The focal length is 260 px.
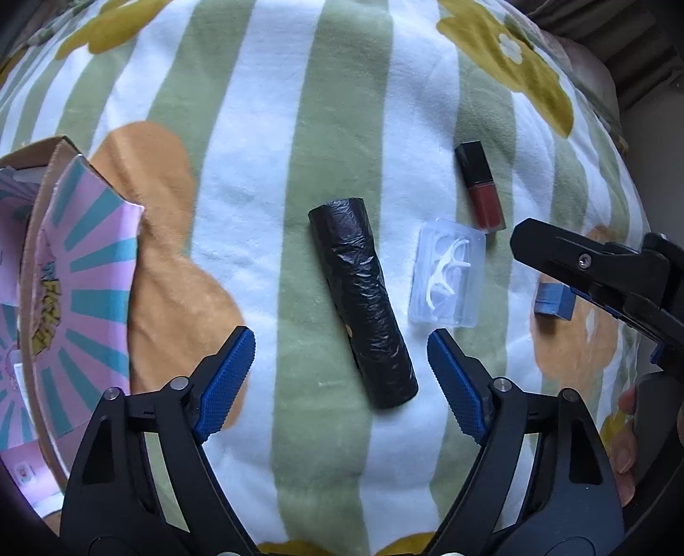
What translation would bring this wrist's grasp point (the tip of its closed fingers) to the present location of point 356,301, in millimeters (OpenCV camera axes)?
(10, -9, 40)

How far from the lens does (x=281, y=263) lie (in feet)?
0.59

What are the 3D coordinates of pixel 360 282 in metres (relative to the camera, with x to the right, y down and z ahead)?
(0.012, 0.014, 0.171)

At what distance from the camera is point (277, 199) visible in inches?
7.19

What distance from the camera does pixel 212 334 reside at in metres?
0.16

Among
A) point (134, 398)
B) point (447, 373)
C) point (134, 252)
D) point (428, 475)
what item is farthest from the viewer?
point (428, 475)

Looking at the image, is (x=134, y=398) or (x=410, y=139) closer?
(x=134, y=398)

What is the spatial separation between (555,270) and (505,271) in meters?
0.16

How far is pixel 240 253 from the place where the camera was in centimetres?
17.5

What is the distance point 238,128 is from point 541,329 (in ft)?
1.18

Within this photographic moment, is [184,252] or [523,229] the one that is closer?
[523,229]

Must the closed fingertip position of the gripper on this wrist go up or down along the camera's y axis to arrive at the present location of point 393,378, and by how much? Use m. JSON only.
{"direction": "down", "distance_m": 0.046}

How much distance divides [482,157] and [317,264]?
0.553 feet

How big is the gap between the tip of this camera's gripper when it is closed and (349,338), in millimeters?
54

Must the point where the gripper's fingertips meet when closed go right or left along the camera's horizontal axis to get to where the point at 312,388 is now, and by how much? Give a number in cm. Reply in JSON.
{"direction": "left", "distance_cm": 2.1}

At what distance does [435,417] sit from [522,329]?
0.13 metres

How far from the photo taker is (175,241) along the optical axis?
16.2cm

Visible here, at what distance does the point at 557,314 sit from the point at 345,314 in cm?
22.5

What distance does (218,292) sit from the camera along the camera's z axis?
0.548ft

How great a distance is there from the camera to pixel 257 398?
160 millimetres

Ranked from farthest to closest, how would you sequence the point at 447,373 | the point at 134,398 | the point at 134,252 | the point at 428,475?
the point at 428,475
the point at 134,252
the point at 447,373
the point at 134,398

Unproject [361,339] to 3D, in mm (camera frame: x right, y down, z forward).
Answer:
(13, 52, 171)

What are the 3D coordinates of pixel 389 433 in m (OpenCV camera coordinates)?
(0.038, 0.138, 0.176)

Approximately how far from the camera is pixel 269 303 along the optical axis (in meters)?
0.17

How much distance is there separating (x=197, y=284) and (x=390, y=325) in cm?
13.6

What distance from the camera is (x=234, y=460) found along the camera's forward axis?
0.495 ft

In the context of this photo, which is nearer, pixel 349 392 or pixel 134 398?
pixel 134 398
